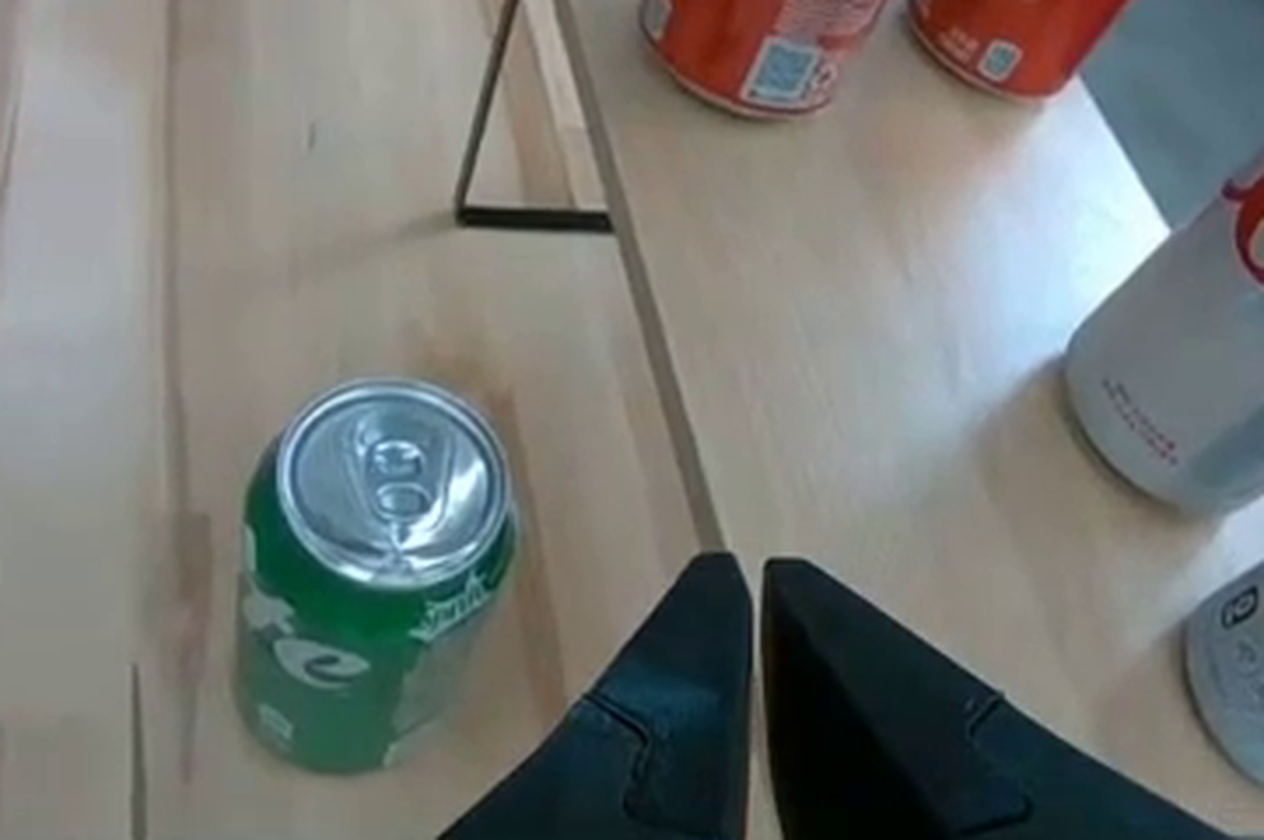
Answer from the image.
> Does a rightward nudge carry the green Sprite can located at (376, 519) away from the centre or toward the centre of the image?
Toward the centre.
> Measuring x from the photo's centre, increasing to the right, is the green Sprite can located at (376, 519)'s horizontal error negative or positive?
Negative.
